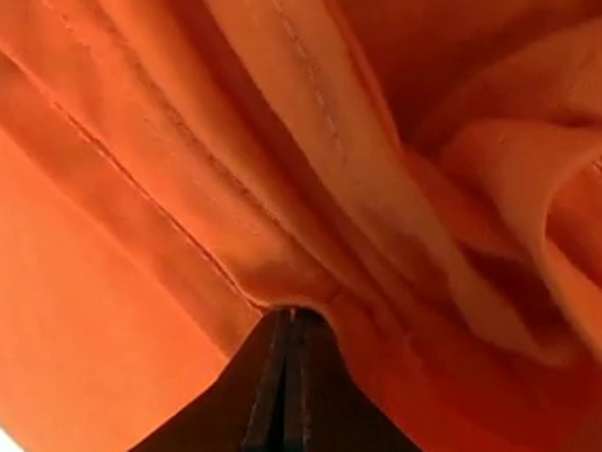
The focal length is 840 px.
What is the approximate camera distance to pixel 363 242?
0.136 meters

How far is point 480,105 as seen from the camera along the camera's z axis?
4.67 inches

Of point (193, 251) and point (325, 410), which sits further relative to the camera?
point (193, 251)

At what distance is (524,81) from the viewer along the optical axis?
0.112m

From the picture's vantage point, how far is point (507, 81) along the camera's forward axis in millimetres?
114

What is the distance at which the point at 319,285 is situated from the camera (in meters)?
0.146

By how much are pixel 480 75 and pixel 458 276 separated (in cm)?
3.1

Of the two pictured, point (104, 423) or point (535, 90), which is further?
point (104, 423)

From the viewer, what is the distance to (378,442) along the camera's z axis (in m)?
0.087

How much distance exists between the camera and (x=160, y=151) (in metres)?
0.147

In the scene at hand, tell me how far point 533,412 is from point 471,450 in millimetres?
12

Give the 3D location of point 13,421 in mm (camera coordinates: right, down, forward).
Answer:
(-69, 47, 203)

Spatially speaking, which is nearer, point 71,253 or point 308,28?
point 308,28

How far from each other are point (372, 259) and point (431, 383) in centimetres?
2.5

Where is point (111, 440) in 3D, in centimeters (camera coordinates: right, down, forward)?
(-4.2, 4.8, 18.9)

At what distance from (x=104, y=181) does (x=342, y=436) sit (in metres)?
0.086

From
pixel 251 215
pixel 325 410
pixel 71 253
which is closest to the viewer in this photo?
pixel 325 410

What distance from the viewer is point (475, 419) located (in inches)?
5.61

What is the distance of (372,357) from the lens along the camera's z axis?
0.474 feet

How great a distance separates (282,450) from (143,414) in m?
0.101

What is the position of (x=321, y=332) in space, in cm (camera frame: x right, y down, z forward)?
(0.3, 1.6, 13.1)

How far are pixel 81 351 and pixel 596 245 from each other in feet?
0.367

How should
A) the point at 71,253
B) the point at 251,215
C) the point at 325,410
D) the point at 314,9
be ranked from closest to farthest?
the point at 325,410 < the point at 314,9 < the point at 251,215 < the point at 71,253
